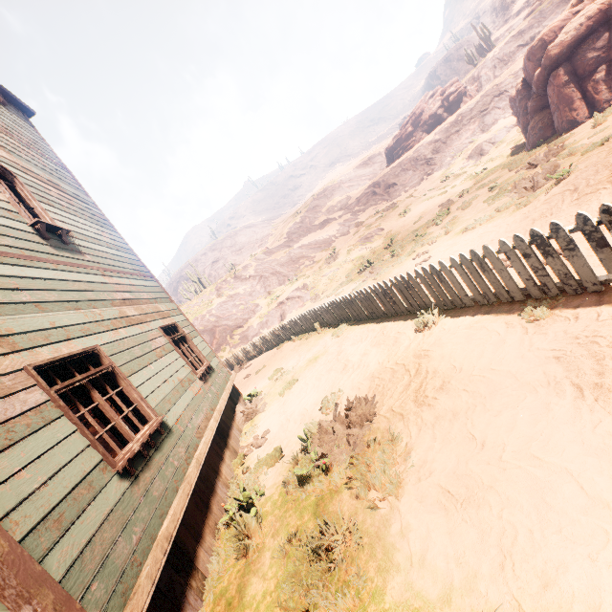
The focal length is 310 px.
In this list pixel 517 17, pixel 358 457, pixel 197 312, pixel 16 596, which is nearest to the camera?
pixel 16 596

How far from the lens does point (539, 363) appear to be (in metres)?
3.35

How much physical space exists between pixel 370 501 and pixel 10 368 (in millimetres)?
3914

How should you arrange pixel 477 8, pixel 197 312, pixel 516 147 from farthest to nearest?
pixel 477 8, pixel 197 312, pixel 516 147

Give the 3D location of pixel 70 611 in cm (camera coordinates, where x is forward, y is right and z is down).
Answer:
(222, -171, 222)

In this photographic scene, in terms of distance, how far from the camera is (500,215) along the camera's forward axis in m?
9.85

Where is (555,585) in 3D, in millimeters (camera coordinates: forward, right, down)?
(1759, 1432, 1608)

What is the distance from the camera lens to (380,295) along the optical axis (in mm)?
8016

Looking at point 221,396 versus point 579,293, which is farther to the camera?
point 221,396

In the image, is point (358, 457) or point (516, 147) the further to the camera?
point (516, 147)

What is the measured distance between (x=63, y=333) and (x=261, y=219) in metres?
73.6

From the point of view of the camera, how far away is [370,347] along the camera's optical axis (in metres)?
7.24

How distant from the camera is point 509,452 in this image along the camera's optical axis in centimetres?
264

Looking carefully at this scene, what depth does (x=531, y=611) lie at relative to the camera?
1.74 m

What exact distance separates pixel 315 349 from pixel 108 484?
7575 mm

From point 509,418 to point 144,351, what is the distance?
5862mm

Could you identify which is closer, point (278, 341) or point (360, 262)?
point (278, 341)

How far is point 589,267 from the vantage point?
11.9ft

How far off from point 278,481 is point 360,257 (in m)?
19.8

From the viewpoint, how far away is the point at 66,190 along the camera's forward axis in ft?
26.3

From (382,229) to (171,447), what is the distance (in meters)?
23.9

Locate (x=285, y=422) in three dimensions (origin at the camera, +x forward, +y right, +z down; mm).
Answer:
(6691, -450, 2541)

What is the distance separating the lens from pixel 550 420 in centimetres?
265
